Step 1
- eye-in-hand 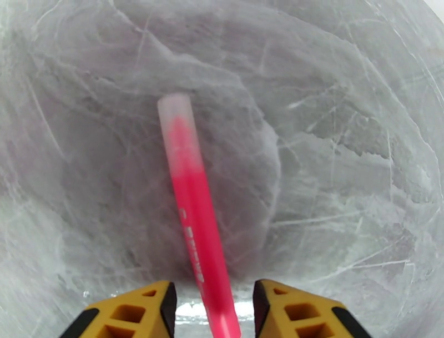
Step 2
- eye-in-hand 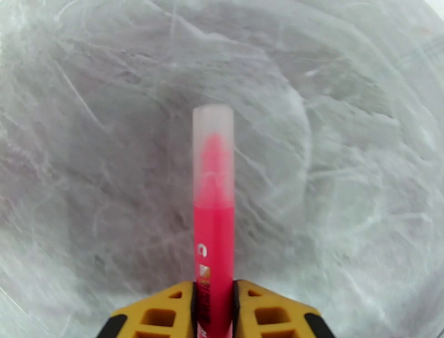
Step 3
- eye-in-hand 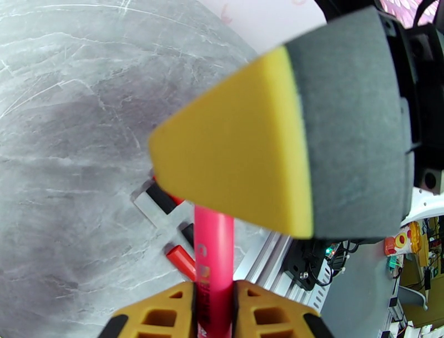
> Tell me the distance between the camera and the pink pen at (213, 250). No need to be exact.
~79 millimetres
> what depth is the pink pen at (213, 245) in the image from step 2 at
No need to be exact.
~79 millimetres
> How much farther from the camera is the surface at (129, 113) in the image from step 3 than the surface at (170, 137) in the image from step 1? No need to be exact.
140 millimetres
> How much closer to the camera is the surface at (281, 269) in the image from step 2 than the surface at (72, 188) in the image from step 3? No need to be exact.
61 millimetres
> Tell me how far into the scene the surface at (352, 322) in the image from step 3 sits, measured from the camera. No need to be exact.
~320 millimetres
